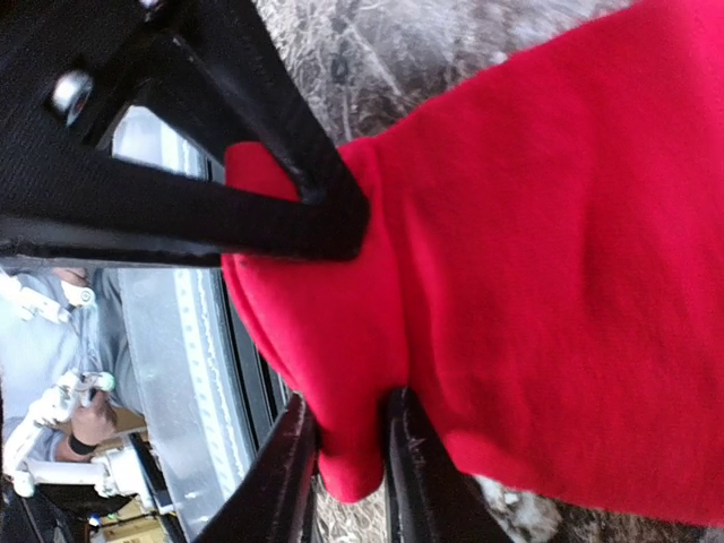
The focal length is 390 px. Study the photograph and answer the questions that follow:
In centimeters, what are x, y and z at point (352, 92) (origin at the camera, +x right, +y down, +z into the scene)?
(0.0, -4.7, 9.5)

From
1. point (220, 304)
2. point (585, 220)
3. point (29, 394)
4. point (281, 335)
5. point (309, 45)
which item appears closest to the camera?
point (585, 220)

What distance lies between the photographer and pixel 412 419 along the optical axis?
6.6 cm

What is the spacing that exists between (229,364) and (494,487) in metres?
0.15

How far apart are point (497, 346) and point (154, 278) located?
0.30 meters

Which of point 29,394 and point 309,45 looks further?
point 29,394

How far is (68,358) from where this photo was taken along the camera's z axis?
72.0cm

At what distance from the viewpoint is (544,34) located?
0.05 meters

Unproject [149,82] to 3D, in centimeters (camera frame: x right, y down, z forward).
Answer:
(-4.6, -4.4, 7.3)

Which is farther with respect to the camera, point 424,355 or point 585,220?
point 424,355

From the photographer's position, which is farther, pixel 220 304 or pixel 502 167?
pixel 220 304

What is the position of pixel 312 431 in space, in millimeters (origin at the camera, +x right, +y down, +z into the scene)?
(-7, 31, 70)

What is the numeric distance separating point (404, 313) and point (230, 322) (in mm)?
120

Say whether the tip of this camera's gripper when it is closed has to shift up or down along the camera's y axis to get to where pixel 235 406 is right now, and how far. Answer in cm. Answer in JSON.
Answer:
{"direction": "down", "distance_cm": 3.9}

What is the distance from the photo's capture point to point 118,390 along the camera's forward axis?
2.477ft

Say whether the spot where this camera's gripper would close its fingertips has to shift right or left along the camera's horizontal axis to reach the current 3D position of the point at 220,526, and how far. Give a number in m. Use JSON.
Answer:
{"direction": "left", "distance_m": 0.018}

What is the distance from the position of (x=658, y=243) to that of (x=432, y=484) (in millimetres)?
47

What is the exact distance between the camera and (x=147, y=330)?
36.1cm

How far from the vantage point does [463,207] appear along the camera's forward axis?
0.07 metres

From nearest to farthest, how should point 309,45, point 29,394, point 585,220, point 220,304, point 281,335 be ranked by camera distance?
point 585,220, point 281,335, point 309,45, point 220,304, point 29,394

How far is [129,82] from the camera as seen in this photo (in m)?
0.07

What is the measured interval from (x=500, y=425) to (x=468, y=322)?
0.02 m

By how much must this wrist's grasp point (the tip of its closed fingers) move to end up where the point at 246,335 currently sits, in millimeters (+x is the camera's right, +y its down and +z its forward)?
(-47, -3, 82)

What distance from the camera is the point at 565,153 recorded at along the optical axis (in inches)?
2.08

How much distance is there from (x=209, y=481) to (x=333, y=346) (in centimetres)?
25.6

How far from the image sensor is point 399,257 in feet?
0.27

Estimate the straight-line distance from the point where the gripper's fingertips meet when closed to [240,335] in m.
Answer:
0.10
